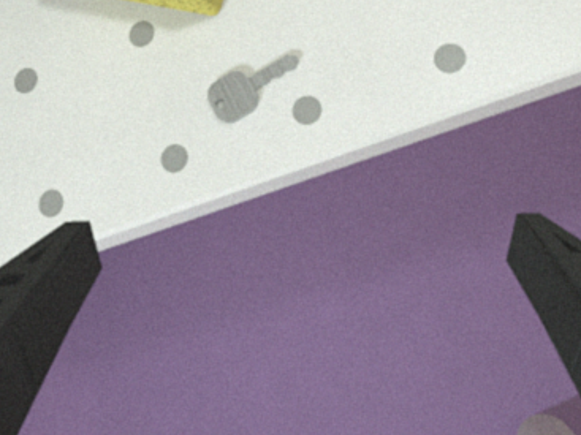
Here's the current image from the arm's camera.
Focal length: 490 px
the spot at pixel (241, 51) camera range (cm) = 20.0
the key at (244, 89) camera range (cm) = 19.5
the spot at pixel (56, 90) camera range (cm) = 21.8
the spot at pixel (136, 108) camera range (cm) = 20.9
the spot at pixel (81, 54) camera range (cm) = 21.7
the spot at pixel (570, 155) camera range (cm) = 83.7
